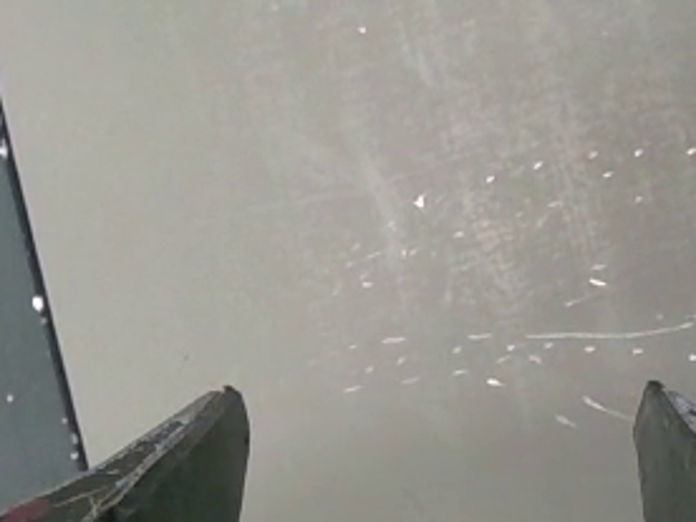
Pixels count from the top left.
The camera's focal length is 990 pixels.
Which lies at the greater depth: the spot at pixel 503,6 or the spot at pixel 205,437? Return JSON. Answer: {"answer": "spot at pixel 503,6"}
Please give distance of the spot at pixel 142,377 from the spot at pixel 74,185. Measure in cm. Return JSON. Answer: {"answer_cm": 6.7}
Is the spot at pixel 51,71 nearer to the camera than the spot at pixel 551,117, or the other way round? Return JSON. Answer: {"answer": "spot at pixel 551,117"}
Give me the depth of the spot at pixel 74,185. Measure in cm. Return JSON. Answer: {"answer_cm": 33.7}
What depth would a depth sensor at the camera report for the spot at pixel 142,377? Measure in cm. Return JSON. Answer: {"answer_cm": 32.6}
